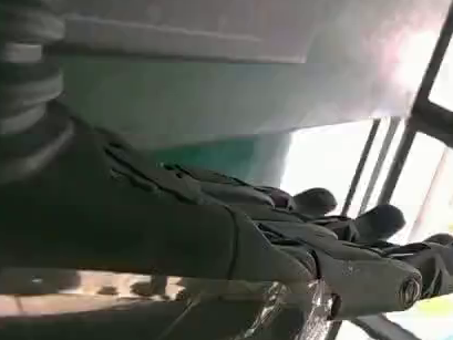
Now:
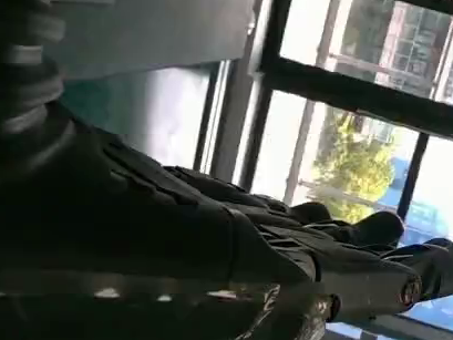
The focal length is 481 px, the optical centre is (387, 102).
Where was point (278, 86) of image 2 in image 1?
[421, 128]
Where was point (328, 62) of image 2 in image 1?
out of view
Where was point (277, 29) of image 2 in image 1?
[431, 72]
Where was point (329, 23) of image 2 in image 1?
out of view
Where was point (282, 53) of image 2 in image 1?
[431, 97]
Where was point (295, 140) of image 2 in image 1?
[428, 186]
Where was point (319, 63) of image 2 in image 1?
out of view
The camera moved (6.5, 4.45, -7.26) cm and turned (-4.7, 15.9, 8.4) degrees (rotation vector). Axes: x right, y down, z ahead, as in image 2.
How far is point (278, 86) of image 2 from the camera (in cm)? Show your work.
In image 1: (421, 128)
Lens distortion: small
Corrected for the turn = (421, 128) rotated by (4.7, -15.9, -8.4) degrees = (287, 93)
Parallax in x = 287 - 278 = 9 px, too small to triangulate
Estimated depth ≈ 262.5 cm
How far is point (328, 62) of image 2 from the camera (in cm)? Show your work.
In image 1: out of view, so can't triangulate
Estimated depth ≈ 262.3 cm
